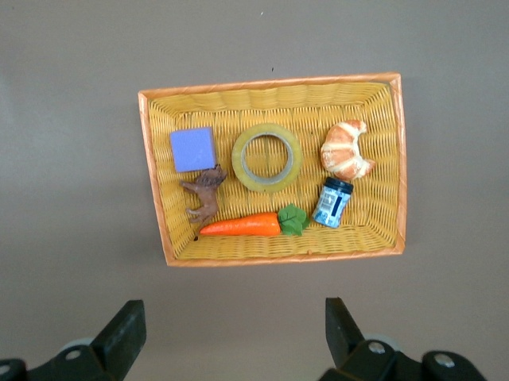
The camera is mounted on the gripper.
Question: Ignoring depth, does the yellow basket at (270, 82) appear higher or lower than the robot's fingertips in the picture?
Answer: higher

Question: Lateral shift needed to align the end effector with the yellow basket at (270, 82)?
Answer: right by 3.4 centimetres

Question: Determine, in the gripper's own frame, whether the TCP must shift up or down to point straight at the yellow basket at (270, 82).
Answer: up

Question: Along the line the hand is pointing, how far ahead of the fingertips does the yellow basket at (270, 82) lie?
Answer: 30.8 centimetres

